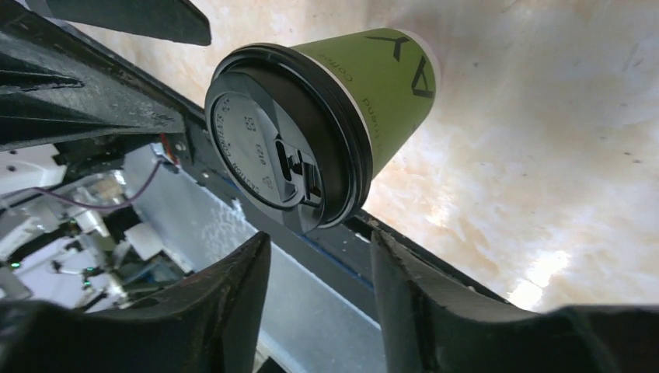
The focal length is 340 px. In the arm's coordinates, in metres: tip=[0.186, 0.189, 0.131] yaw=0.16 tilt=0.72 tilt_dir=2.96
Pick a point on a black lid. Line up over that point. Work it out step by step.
Black lid: at (289, 136)
Going straight down, the gripper lands at: (438, 135)
Offset right in the picture ≈ -0.012 m
Offset up in the picture ≈ 0.047 m
Picture right, in the arm's axes = (cos(yaw), sin(yaw)) = (cos(0.16), sin(0.16)) = (0.987, 0.159)
Picture up, in the arm's axes = (-sin(yaw), cos(yaw)) = (-0.159, 0.987)
Move = offset right × picture right + offset up × picture up = -0.012 × (0.987, 0.159) + 0.047 × (-0.159, 0.987) = (-0.019, 0.044) m
New position = tip + move = (0.186, 0.189) + (-0.019, 0.044) = (0.167, 0.233) m
Distance to move = √((-0.019)² + 0.044²) = 0.048 m
Lined up to begin with (within 0.02 m)? 0.048 ≥ 0.02, so no
